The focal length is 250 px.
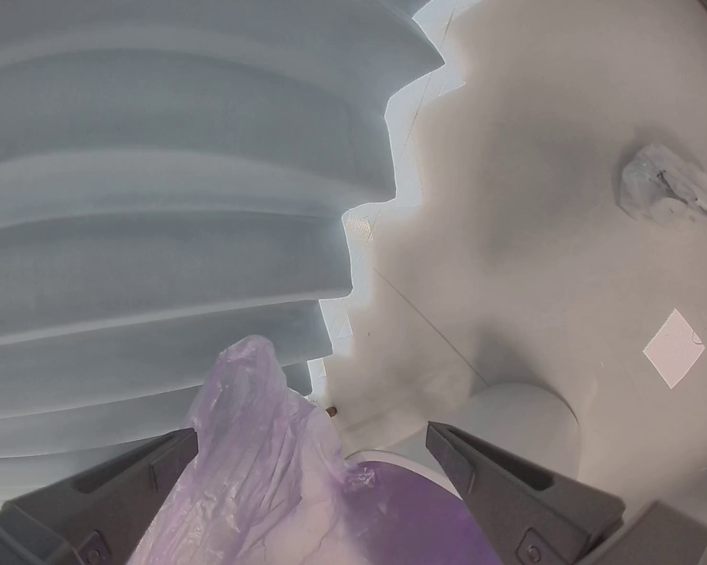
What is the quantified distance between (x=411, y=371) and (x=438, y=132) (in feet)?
1.311

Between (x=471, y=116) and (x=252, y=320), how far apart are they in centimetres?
50.4

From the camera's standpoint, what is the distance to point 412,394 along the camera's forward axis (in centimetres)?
43.2

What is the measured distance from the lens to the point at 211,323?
41.0cm

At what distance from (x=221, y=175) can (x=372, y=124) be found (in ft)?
0.779

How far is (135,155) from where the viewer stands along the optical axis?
0.531 feet

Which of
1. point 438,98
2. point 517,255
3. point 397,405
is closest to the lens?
point 517,255

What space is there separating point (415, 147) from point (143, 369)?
1.949ft

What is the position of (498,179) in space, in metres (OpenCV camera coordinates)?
(0.191, -0.136, 0.299)

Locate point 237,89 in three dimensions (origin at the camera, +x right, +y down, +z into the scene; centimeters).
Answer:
(-11.7, -21.6, 22.0)

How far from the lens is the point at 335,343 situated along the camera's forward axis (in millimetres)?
615

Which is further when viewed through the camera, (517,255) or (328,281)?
(328,281)

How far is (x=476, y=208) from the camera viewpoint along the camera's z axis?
1.076ft

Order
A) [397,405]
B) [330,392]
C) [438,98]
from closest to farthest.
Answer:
[438,98] → [397,405] → [330,392]

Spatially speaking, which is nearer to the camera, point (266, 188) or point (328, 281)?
point (266, 188)

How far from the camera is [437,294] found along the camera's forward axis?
38.7 cm

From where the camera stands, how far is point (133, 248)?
250 millimetres

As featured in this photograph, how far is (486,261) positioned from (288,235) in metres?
0.298

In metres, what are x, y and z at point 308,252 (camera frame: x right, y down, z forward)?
(-0.076, -0.052, 0.417)

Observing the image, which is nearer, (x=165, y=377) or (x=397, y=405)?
(x=165, y=377)

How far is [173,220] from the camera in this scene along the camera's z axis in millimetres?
288

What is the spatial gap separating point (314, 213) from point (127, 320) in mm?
335

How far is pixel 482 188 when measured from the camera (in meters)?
0.318
